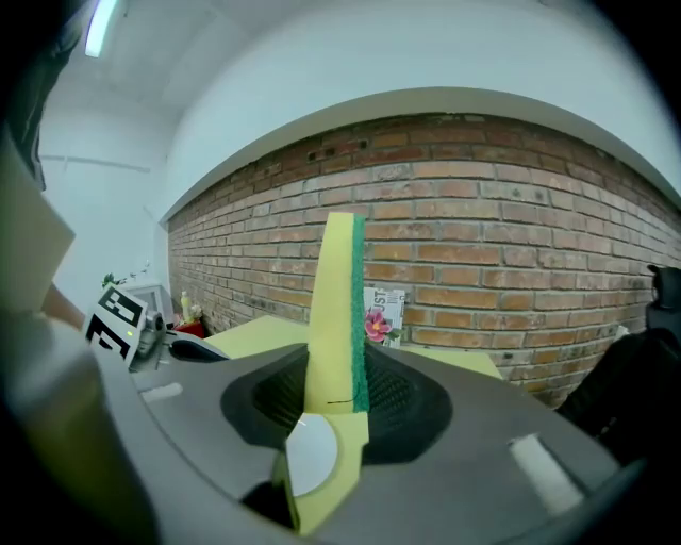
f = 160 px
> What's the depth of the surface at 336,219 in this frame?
13.4 cm
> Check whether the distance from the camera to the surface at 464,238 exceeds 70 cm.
Nope
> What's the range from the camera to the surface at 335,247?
12.0 cm
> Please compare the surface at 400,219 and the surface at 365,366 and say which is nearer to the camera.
The surface at 365,366
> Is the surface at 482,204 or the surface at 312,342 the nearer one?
The surface at 312,342
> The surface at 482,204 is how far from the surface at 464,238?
10.9 cm
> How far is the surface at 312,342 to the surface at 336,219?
9.6 cm
